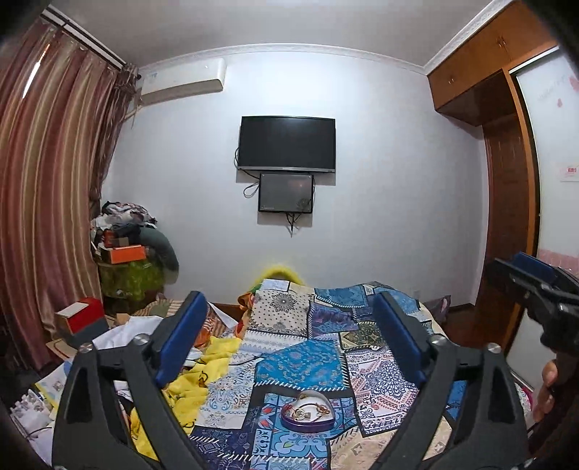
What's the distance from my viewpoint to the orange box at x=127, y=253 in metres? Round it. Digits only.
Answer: 1.2
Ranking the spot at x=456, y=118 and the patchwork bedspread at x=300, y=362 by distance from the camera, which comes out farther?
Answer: spot at x=456, y=118
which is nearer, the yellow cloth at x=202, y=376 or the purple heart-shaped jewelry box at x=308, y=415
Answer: purple heart-shaped jewelry box
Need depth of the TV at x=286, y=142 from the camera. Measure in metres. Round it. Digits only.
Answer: 1.6
